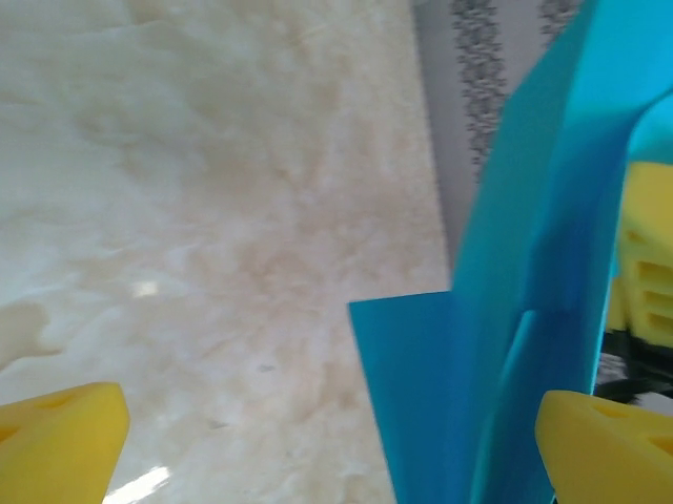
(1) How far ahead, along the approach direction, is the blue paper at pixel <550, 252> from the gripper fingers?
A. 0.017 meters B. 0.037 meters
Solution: B
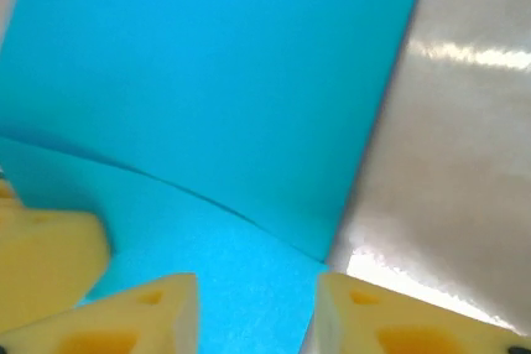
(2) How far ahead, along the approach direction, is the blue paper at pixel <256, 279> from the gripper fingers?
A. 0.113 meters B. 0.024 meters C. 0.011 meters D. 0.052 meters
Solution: B
